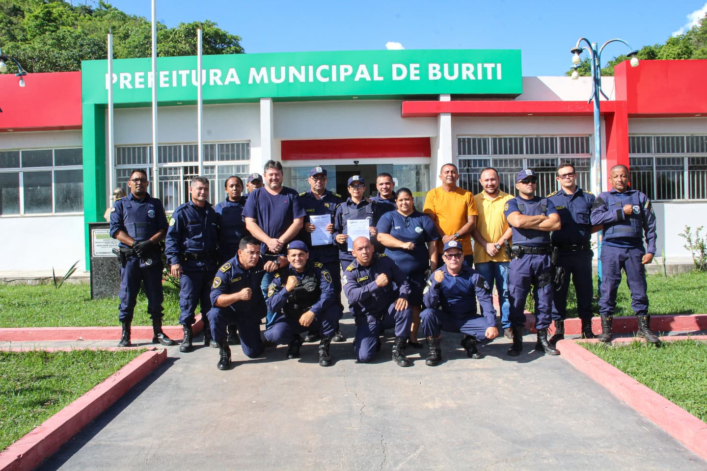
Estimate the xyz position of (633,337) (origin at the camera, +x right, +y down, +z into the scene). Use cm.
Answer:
(307, 112, 572)

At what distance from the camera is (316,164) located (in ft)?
44.1

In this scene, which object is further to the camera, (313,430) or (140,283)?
(140,283)

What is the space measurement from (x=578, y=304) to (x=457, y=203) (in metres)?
1.77

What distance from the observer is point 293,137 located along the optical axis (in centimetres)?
1292

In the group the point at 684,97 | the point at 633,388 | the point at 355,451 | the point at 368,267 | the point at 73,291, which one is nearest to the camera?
the point at 355,451

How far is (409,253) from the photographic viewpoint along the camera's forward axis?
5.49 meters

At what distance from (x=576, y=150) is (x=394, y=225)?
935 centimetres

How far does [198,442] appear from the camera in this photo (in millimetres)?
3512

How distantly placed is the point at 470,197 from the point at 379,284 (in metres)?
1.66

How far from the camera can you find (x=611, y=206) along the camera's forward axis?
5.63 meters

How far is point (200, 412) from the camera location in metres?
4.04

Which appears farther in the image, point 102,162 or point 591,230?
point 102,162

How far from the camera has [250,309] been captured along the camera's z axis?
5305mm

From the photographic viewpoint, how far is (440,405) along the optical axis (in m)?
4.05

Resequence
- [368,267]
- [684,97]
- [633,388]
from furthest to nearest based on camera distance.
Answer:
1. [684,97]
2. [368,267]
3. [633,388]

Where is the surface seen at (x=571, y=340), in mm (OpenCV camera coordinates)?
(2258, 1090, 5395)

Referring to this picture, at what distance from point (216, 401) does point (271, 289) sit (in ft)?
4.31

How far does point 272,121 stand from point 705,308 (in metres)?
9.46

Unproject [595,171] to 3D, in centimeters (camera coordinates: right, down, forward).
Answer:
(583, -153, 1255)

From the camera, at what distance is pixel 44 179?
1345cm

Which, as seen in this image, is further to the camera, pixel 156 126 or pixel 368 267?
pixel 156 126

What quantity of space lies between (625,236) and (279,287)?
145 inches
